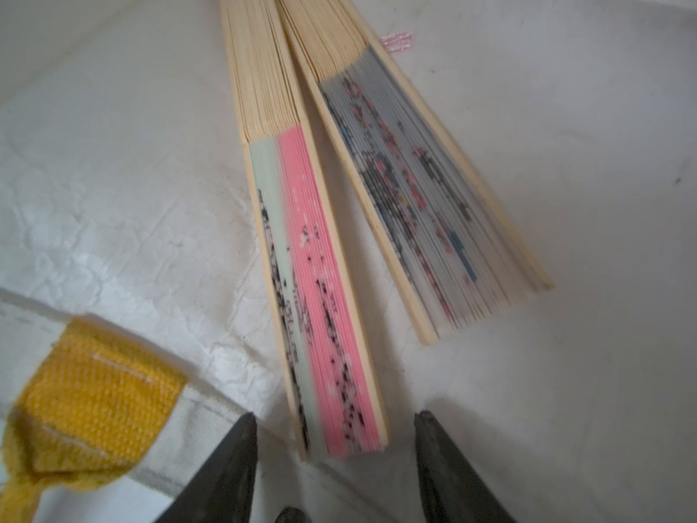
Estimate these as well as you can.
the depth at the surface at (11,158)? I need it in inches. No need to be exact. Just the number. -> 5
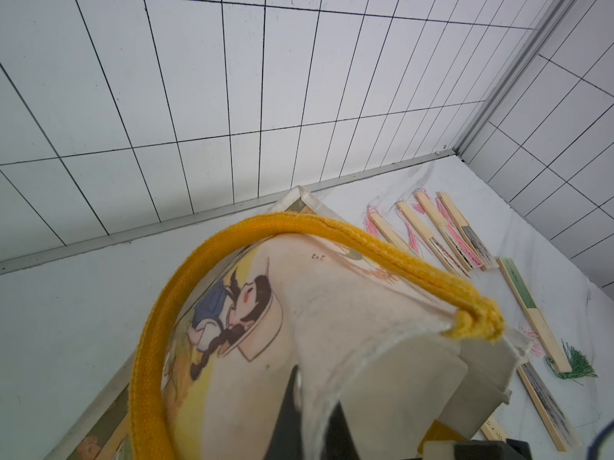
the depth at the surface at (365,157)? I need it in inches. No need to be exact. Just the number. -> 25
